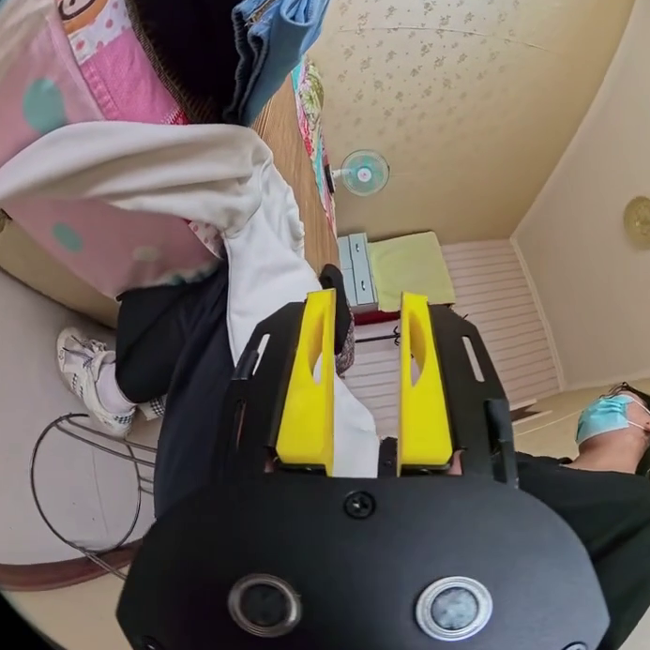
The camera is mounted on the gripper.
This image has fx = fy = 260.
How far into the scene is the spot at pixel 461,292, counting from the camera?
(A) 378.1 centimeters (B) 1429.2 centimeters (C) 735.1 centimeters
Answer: A
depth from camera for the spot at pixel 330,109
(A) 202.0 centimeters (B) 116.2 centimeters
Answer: A
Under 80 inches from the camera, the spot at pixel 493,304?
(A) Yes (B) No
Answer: B
